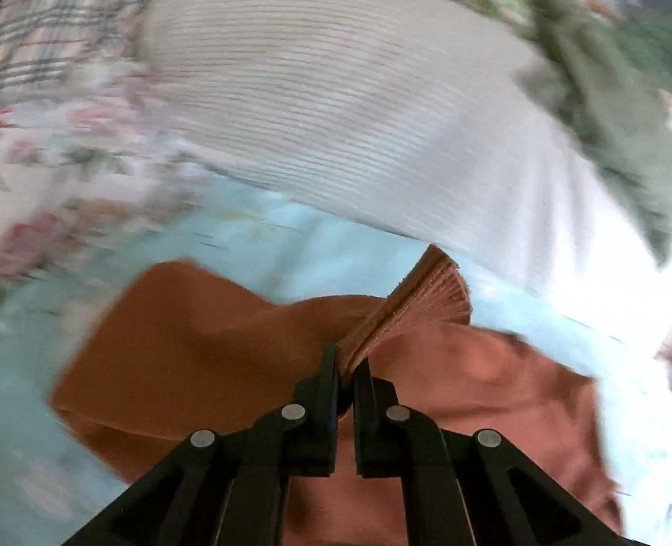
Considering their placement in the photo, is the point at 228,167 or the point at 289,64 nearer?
the point at 289,64

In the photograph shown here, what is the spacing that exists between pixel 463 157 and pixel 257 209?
266 millimetres

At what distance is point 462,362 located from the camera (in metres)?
0.288

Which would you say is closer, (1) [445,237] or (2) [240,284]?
(2) [240,284]

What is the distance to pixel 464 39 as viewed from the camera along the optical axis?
0.815 feet

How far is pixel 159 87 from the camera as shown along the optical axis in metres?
0.313

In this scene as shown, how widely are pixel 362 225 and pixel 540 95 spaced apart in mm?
308

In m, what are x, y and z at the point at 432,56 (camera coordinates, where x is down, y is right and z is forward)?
(-0.252, 0.109, 0.262)

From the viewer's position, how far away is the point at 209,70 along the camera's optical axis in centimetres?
29.3

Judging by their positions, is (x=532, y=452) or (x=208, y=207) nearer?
(x=532, y=452)

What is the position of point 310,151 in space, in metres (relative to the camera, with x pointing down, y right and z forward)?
(-0.152, -0.033, 0.346)

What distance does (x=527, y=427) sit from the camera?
0.839ft

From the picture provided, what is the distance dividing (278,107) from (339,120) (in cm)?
7.8

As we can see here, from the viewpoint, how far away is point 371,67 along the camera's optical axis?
27.8 centimetres

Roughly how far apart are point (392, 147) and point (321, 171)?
94mm

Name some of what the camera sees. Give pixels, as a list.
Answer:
- floral cloth (39, 158)

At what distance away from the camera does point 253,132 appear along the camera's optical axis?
1.113 ft

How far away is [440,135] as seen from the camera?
1.025 feet
